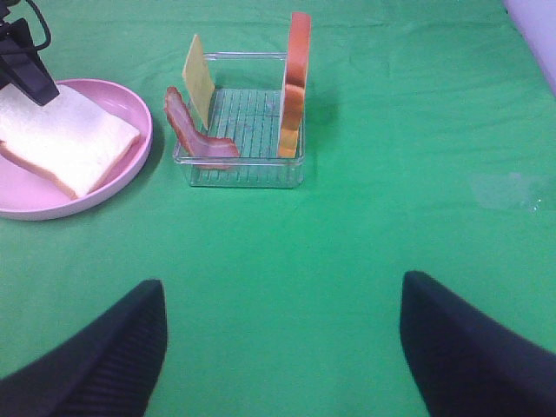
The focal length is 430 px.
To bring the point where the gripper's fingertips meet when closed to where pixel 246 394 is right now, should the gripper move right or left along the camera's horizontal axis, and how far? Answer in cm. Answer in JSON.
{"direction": "left", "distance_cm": 2.4}

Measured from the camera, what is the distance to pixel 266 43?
65.6 cm

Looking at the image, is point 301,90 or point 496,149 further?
point 496,149

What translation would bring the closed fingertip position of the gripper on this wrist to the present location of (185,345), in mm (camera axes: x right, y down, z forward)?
(-77, 94, 240)

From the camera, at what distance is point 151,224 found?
44.2 centimetres

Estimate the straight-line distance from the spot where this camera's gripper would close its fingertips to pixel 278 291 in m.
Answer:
0.276

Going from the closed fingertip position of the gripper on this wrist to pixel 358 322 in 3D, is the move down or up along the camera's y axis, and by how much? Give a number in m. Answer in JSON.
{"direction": "down", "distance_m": 0.079}

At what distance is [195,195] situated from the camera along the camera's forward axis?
466 millimetres

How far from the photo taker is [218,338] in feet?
1.195

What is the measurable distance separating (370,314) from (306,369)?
0.241ft

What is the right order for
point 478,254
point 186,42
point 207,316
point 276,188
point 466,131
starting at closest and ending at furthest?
point 207,316 → point 478,254 → point 276,188 → point 466,131 → point 186,42

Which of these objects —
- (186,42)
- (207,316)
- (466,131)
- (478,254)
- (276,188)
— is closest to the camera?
(207,316)

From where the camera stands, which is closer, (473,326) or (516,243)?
(473,326)

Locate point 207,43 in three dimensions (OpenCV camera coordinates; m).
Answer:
(-0.107, -0.227, 0.660)

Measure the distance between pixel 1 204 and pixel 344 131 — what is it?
1.251 feet

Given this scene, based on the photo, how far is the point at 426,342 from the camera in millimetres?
103

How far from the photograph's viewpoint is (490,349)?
7.9 centimetres

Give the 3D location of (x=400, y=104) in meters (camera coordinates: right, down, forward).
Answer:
(0.158, -0.114, 0.560)

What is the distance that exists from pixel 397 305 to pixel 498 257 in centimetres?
11.3

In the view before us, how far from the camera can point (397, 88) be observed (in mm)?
581

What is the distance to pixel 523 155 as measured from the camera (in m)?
0.497

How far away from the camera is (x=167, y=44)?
2.158 feet

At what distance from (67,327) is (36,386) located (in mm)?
345

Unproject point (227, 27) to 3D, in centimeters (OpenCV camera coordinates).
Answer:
(-8.0, -26.2, 68.9)

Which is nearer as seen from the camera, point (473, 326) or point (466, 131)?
point (473, 326)

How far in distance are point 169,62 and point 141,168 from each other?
0.689 ft

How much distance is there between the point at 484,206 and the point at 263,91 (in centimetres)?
30.5
